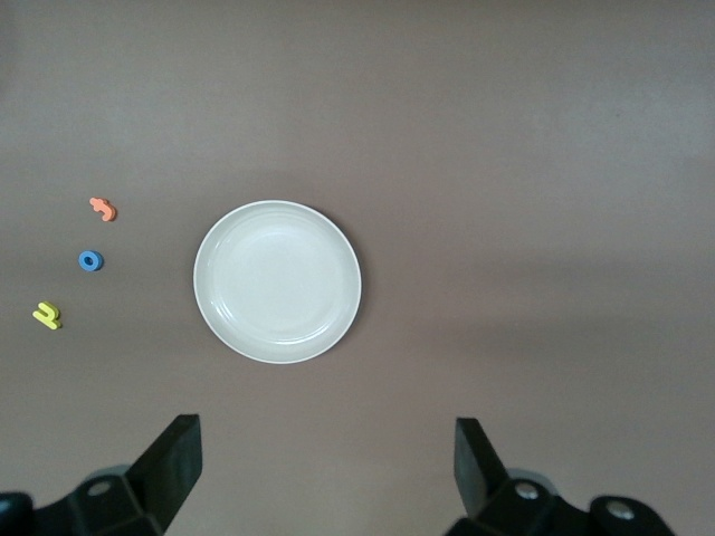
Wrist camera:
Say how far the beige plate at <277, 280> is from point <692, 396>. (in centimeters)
That's roughly 54.7 centimeters.
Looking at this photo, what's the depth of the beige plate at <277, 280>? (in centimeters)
I'd say 53.1 centimeters.
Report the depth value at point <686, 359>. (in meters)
About 0.538 meters.
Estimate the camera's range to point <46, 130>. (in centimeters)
It's roughly 50.5 centimeters from the lens.
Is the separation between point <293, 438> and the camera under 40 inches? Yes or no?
yes
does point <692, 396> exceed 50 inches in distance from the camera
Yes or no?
no
